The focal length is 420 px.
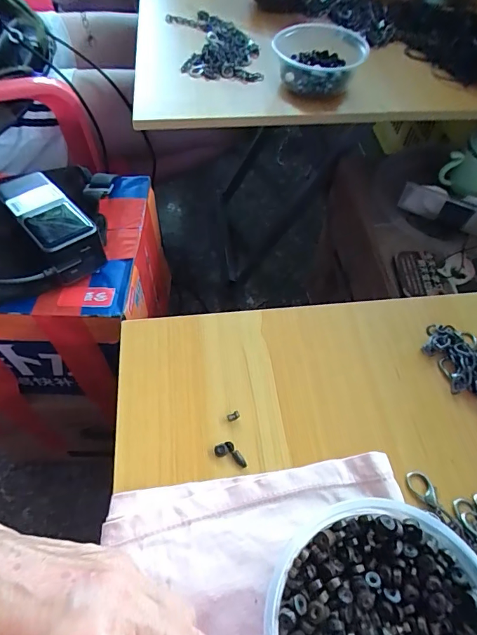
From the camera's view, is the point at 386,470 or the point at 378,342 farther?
the point at 378,342

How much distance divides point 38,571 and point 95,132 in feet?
2.17

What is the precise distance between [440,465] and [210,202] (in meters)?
0.97

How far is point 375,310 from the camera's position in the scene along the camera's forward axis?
1.105 feet

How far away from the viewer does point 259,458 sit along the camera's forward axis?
27.3 centimetres

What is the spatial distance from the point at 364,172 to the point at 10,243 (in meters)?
0.52

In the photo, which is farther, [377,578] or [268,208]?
[268,208]

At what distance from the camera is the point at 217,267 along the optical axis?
3.707 feet

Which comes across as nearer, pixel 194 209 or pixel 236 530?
pixel 236 530

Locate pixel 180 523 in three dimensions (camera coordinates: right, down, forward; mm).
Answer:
(-34, 122, 248)

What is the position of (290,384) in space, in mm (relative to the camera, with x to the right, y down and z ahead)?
(38, 49, 304)

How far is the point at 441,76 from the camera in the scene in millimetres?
541

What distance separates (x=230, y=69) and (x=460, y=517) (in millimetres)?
532

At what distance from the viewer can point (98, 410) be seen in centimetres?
56.7

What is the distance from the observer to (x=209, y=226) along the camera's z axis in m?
1.09

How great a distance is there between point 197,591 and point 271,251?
3.070ft

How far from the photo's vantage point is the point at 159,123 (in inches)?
19.24

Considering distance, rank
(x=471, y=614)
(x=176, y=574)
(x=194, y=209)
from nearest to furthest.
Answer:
1. (x=471, y=614)
2. (x=176, y=574)
3. (x=194, y=209)

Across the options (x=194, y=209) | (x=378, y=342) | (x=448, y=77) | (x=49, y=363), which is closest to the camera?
(x=378, y=342)

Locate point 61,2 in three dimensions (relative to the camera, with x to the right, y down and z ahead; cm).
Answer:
(-48.4, -86.1, 114.1)

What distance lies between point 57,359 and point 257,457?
0.30 metres

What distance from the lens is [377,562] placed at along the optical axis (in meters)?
0.21

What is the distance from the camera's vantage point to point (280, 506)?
0.26 m
